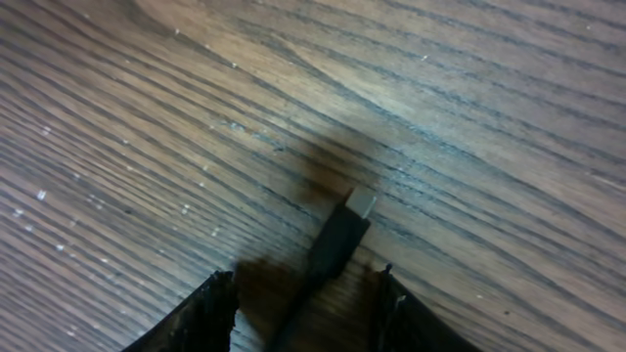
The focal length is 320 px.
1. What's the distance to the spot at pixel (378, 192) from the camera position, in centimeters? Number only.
10.2
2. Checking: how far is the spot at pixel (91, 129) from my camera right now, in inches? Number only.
4.4
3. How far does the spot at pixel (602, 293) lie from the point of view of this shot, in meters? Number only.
0.094
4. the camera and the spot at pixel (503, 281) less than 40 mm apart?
no
